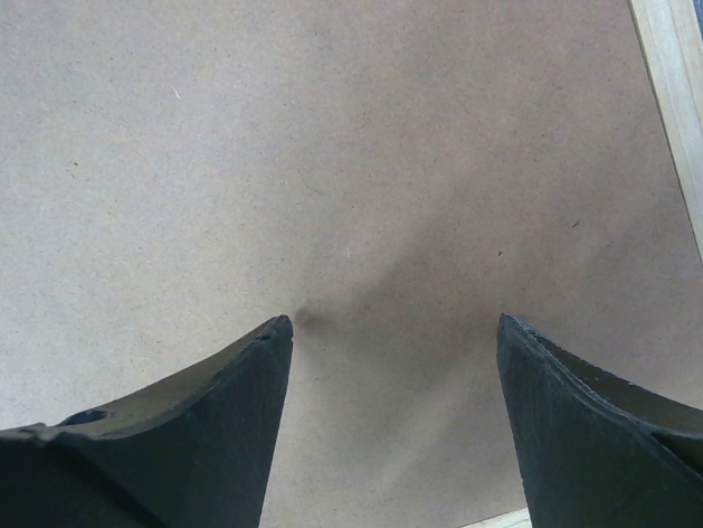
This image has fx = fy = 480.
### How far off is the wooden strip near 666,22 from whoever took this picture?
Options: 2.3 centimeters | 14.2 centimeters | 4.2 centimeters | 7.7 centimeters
14.2 centimeters

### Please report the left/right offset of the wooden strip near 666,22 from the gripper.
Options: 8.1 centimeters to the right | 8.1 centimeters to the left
8.1 centimeters to the right

